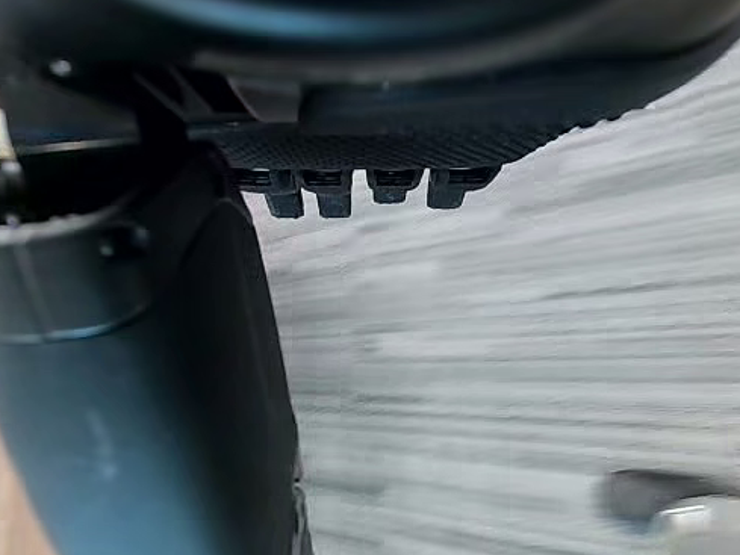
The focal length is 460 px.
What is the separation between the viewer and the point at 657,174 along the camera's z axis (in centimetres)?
55.4

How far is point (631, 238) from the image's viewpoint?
554mm

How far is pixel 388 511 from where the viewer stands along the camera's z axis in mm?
651

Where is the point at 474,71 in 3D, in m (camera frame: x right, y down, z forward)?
(0.012, -0.023, 0.053)

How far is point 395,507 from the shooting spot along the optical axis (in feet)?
2.122

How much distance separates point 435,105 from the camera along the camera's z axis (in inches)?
2.31

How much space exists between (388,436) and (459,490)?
12.9 centimetres

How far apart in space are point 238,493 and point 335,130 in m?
0.057

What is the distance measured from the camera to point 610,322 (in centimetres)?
54.4

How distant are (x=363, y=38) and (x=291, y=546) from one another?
0.280 ft

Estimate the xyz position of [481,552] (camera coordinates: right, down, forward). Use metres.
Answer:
(0.144, 0.356, 0.570)

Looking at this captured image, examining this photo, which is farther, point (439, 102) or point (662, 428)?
point (662, 428)

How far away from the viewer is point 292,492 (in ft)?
0.287

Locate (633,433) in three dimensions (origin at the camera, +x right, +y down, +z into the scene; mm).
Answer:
(298, 176, 507)

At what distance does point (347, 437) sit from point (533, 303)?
35.3cm

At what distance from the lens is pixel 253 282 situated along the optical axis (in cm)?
7.4

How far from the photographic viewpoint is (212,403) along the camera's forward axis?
63 millimetres

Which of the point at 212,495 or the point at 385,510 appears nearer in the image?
the point at 212,495

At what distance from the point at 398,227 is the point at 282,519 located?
2.242 ft

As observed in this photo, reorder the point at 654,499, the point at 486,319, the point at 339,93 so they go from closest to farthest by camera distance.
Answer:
the point at 339,93 → the point at 654,499 → the point at 486,319

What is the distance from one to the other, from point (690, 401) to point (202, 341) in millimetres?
574

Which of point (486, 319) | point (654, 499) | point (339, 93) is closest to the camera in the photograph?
point (339, 93)

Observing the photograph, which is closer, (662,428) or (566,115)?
(566,115)
